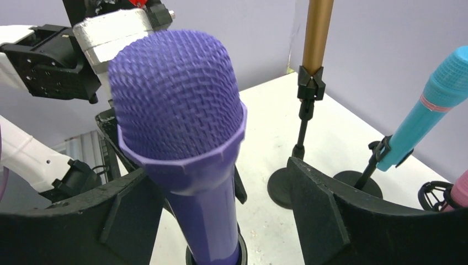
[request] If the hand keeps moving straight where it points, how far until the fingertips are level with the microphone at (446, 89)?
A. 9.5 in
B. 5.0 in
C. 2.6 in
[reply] B
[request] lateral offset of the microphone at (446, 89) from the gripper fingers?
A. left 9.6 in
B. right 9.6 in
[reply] B
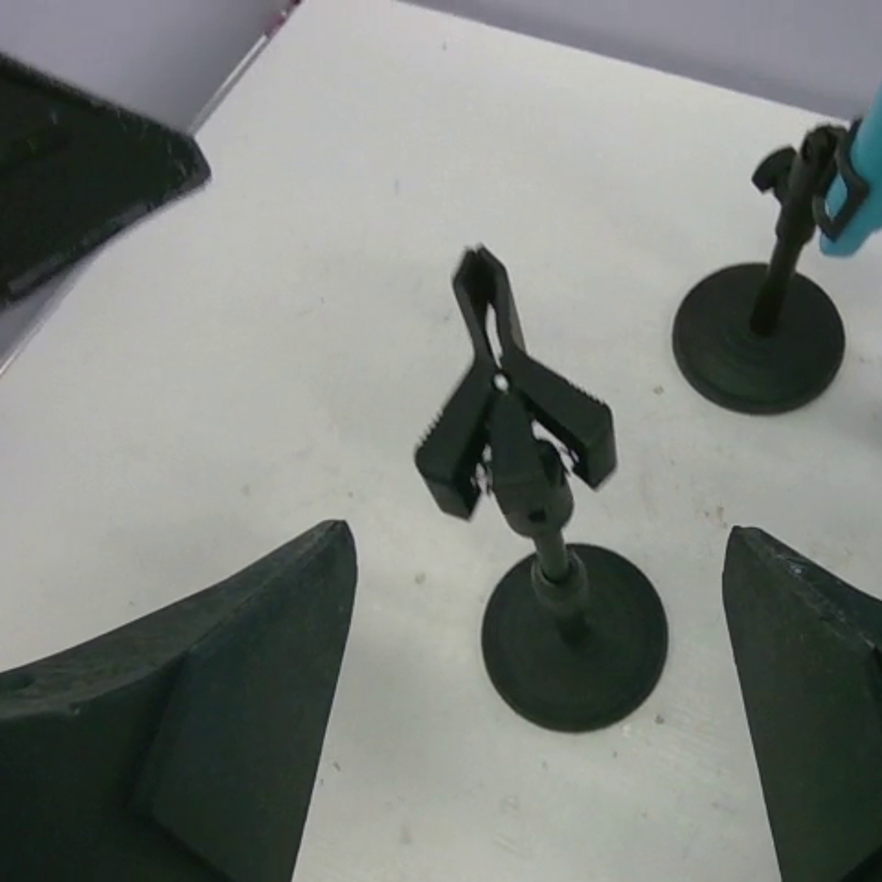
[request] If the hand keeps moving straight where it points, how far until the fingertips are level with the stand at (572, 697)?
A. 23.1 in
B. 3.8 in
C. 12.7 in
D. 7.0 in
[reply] B
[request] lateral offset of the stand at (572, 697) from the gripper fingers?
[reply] Right 0.6 in
